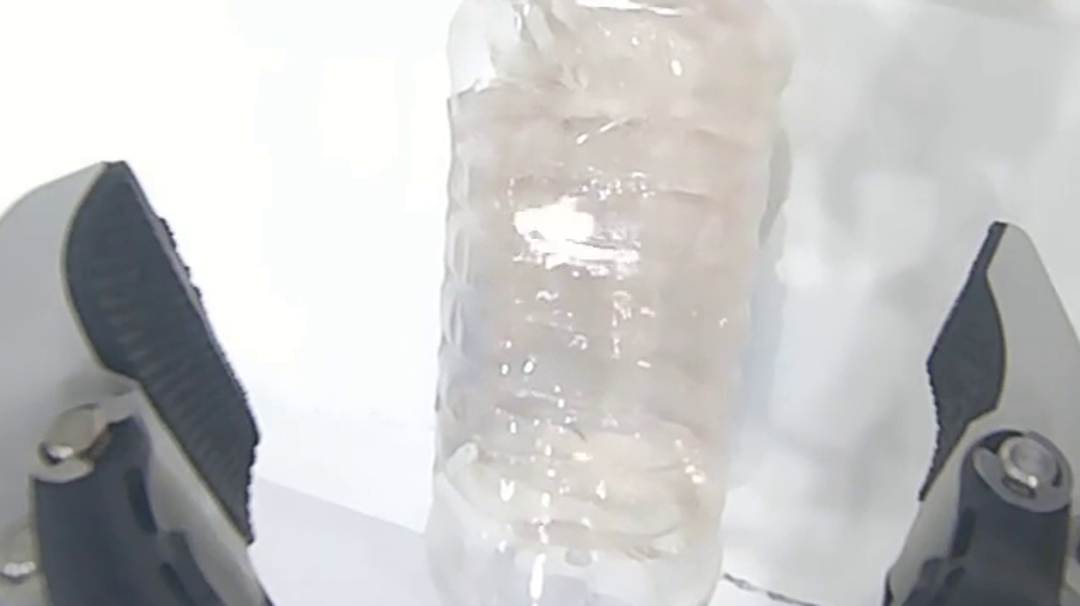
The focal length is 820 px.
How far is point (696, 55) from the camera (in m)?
0.141
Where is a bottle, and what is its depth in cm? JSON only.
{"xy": [619, 69], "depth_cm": 14.0}
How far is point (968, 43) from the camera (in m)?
0.175
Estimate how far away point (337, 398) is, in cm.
23.8
